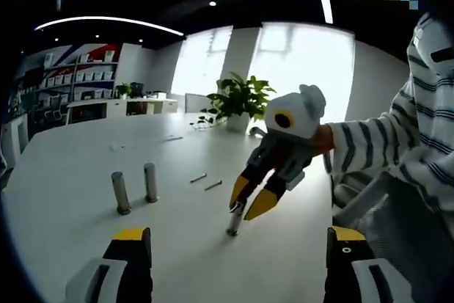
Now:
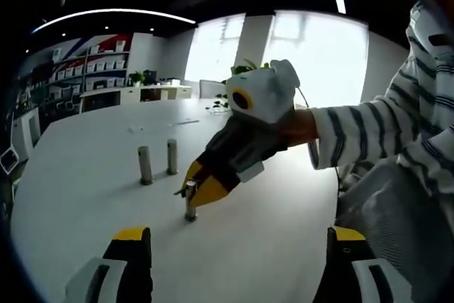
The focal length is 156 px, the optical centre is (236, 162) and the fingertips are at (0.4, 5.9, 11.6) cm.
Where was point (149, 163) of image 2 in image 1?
[124, 191]
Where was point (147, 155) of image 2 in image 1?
[121, 183]
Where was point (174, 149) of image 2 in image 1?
[151, 174]
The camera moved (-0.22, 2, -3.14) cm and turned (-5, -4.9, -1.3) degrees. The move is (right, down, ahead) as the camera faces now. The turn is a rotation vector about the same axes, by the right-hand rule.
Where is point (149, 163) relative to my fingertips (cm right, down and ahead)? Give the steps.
Same point in image 1: (124, 191)
Lens distortion: too large to triangulate
Estimated depth: about 23.1 cm
Right of the camera: about -14.5 cm
Down from the camera: about 0.2 cm
Offset = (right, down, depth) - fingertips = (-14.5, 0.2, 23.1) - (0.4, 5.9, 11.6) = (-14.9, -5.7, 11.5) cm
Is that point where the fingertips would close? no
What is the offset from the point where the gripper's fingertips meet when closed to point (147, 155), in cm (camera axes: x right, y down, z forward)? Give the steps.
Same point in image 1: (121, 183)
Lens distortion: too large to triangulate
Estimated depth: about 22.0 cm
Right of the camera: about -14.3 cm
Down from the camera: about -1.0 cm
Offset = (right, down, depth) - fingertips = (-14.3, -1.0, 22.0) - (0.4, 5.9, 11.6) = (-14.7, -6.9, 10.4) cm
Is that point where the fingertips would close? no
